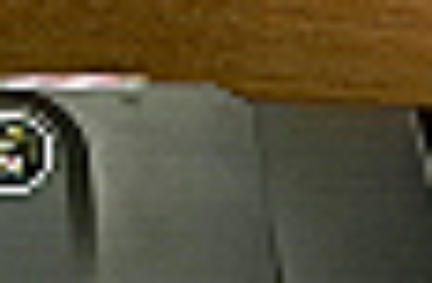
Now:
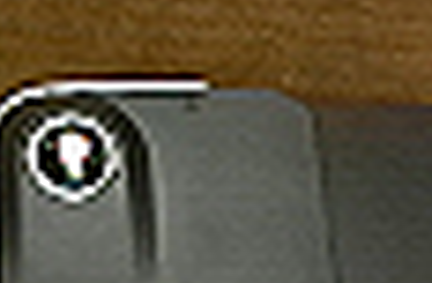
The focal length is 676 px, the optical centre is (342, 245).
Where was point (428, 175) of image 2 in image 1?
[370, 171]
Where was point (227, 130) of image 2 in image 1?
[168, 125]
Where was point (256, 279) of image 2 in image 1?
[198, 274]
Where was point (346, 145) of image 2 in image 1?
[289, 141]
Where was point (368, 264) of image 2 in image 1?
[310, 259]
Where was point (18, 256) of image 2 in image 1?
out of view
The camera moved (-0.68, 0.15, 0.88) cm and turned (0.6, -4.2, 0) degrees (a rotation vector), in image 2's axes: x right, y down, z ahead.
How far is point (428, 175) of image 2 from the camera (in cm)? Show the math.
In image 1: (370, 171)
Lens distortion: small
With the camera's turn undone = (370, 171) rotated by (-0.6, 4.2, 0) degrees = (420, 178)
Disparity in x = 420 − 428 = -8 px, too small to triangulate
Depth ≈ 58.6 cm
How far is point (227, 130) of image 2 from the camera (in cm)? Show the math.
In image 1: (168, 125)
Lens distortion: small
With the camera's turn undone = (168, 125) rotated by (-0.6, 4.2, 0) degrees = (220, 134)
Disparity in x = 220 − 227 = -7 px, too small to triangulate
Depth ≈ 48.2 cm
